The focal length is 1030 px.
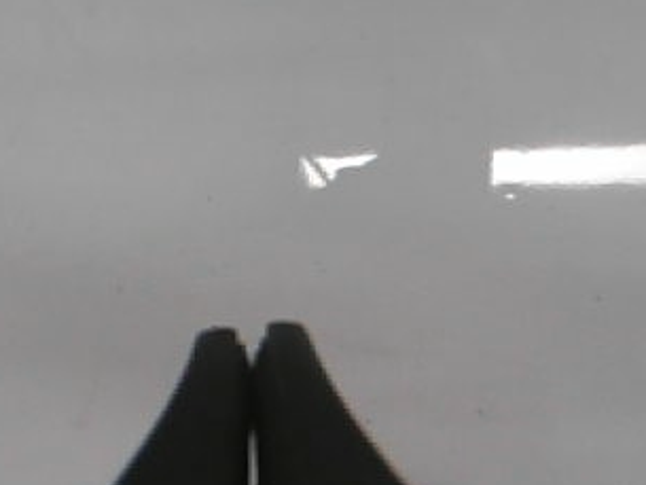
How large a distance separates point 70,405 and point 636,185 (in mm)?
124

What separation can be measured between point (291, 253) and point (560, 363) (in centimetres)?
5.7

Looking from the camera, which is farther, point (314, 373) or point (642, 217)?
point (642, 217)

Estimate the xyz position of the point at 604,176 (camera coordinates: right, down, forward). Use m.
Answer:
(0.054, -0.013, 0.205)

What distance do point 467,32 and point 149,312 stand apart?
0.087 m

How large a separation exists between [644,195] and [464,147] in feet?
0.114

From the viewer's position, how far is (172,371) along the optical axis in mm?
221

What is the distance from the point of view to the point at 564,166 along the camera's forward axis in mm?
206

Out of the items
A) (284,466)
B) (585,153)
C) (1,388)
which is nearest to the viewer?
(284,466)

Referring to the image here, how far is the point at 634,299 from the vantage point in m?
0.208

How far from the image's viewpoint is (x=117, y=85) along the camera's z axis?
212 millimetres

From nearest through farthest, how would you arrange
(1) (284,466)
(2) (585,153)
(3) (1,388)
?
1. (1) (284,466)
2. (2) (585,153)
3. (3) (1,388)

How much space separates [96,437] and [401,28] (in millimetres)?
107

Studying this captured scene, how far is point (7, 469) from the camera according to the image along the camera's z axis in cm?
22.8

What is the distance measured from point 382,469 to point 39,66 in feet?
0.500

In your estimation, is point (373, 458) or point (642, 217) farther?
point (642, 217)

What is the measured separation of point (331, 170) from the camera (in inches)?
8.27

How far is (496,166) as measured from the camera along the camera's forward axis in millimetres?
207

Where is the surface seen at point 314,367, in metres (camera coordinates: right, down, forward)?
(-0.001, 0.012, 0.102)

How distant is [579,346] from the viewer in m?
0.211

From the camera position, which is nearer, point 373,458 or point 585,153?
point 373,458

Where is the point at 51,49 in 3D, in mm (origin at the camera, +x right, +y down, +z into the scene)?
(-57, -40, 211)

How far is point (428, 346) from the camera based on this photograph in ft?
0.702
